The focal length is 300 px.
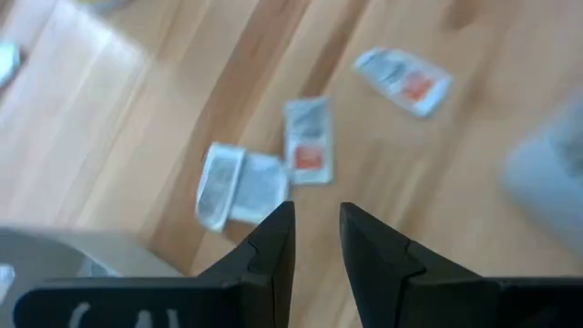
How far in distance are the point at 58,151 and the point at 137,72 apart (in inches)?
4.26

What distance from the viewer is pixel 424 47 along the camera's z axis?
20.8 centimetres

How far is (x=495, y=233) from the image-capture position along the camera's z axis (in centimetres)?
18.0

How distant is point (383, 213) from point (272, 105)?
0.115 m

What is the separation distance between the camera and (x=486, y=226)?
18.2 centimetres

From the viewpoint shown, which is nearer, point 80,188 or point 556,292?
point 556,292

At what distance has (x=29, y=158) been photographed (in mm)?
286

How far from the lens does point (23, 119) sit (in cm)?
29.6

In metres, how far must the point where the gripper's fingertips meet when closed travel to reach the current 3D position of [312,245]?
0.103

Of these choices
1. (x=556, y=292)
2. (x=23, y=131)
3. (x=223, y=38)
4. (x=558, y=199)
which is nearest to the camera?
(x=556, y=292)

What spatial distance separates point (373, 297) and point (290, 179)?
0.147 meters

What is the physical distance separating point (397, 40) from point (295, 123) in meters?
0.096

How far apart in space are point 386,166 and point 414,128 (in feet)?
0.104

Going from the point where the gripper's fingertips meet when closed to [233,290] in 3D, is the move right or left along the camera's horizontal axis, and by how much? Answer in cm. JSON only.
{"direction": "left", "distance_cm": 1.7}

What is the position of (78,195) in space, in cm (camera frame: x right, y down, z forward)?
(-19.4, 2.6, 26.4)

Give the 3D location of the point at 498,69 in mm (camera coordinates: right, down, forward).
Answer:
(137, -64, 194)

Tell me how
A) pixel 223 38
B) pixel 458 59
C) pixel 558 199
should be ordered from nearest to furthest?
pixel 558 199
pixel 458 59
pixel 223 38

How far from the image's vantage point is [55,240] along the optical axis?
0.193 metres

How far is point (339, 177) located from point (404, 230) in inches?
2.20

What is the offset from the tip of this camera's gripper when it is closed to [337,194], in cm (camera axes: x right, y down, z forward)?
(2.1, 0.1, 9.8)

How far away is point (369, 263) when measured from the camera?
0.247ft

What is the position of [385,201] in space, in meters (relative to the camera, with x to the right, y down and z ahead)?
(0.062, 0.024, 0.199)

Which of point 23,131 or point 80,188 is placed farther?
point 23,131

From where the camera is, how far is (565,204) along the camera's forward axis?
0.173 m

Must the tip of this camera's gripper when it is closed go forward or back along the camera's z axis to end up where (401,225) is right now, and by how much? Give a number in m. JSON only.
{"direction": "forward", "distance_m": 0.085}

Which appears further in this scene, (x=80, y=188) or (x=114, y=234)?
(x=80, y=188)

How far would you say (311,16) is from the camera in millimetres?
234
